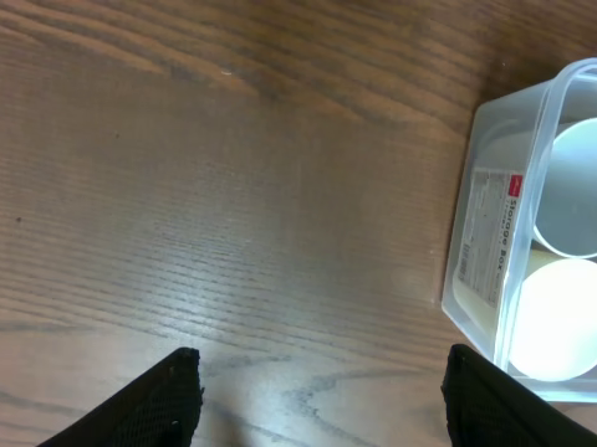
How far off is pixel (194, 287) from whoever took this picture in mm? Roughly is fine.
290 mm
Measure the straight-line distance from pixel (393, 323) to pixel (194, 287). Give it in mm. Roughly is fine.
153 mm
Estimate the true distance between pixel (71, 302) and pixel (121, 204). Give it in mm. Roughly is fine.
78 mm
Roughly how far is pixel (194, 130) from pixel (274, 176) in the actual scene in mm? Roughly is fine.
61 mm
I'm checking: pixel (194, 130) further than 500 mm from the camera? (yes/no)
no
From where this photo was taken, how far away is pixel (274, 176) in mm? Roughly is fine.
283 mm
